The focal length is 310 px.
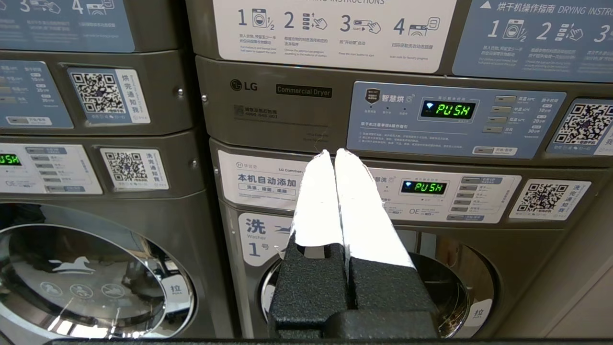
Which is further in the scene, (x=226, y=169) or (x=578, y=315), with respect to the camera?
(x=578, y=315)

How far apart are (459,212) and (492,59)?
0.824 feet

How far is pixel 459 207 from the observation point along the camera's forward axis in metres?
0.518

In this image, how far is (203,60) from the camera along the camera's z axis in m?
0.427

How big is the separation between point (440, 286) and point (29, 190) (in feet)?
2.751

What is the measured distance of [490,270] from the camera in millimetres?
639

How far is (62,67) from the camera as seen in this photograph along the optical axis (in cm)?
43.6

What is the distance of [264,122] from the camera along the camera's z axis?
45.6 cm

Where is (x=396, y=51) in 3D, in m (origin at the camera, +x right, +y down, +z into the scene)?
(0.109, -0.148, 0.382)

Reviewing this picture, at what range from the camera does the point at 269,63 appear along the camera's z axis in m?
0.408

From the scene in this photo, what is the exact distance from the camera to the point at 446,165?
1.547 ft

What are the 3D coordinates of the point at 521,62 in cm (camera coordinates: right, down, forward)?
(26.4, -13.7, 38.2)

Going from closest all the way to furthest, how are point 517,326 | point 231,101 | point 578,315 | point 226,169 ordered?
point 231,101 → point 226,169 → point 578,315 → point 517,326

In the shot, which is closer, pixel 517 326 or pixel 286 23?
pixel 286 23

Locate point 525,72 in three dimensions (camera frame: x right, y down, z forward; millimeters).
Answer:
(274, -126, 390)

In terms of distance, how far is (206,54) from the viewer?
0.418 m

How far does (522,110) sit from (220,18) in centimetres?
41.3

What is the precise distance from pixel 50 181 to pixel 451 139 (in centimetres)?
66.9

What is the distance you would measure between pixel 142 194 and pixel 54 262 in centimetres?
33.4

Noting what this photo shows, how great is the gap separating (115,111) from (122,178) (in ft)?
0.428

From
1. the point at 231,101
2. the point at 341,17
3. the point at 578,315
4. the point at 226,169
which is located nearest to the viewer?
the point at 341,17

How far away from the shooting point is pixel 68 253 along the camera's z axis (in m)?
0.685

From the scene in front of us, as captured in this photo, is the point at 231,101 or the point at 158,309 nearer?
the point at 231,101
